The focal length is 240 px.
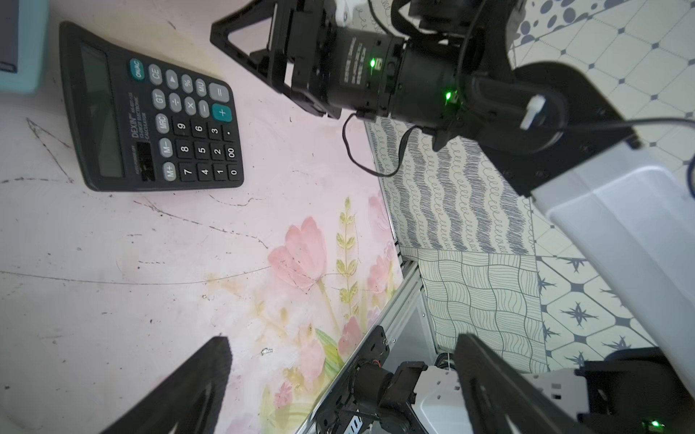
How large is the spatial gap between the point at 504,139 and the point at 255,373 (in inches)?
14.21

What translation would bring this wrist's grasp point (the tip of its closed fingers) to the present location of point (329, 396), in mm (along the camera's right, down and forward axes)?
(-22, 235, 306)

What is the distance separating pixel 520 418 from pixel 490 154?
143 mm

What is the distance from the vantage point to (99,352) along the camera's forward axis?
213 mm

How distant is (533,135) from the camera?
0.14 m

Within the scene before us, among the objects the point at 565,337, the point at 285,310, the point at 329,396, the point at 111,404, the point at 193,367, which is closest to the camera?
the point at 193,367

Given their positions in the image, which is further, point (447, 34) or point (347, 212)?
point (347, 212)

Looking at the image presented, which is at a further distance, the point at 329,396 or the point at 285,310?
the point at 329,396

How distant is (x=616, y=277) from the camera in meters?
0.16

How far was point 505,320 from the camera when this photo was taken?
574mm

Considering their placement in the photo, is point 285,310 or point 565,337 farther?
point 565,337

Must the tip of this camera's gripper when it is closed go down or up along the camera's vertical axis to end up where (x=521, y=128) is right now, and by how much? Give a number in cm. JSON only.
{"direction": "up", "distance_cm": 9.5}

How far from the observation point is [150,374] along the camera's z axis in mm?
238

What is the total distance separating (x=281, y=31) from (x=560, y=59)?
0.42 m

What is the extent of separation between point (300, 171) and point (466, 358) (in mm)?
334

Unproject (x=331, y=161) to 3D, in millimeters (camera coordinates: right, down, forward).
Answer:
(-21, -85, 438)

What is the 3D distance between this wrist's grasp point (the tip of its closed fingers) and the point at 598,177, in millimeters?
168

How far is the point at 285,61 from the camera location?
7.12 inches

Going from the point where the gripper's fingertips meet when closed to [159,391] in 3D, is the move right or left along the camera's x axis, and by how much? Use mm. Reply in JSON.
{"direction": "left", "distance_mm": 51}

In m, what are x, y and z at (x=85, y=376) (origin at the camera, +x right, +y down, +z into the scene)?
(-0.218, 0.132, 0.206)

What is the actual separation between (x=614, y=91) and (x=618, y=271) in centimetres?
33.7

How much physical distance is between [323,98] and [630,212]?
0.694 ft

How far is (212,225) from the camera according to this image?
287 mm

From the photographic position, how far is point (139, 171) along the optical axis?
0.22 m

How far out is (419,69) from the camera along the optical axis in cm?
17.5

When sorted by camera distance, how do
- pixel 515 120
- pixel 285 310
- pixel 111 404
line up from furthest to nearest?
pixel 285 310
pixel 111 404
pixel 515 120

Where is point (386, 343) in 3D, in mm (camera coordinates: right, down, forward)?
(93, 262, 518)
